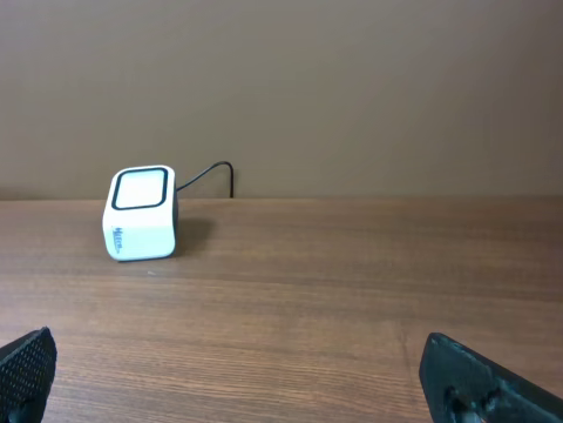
Input: How far off is the white rounded-square barcode scanner @ (x=141, y=213) from the hand's fingertips? Measure in millimeters. Number only.
Output: 406
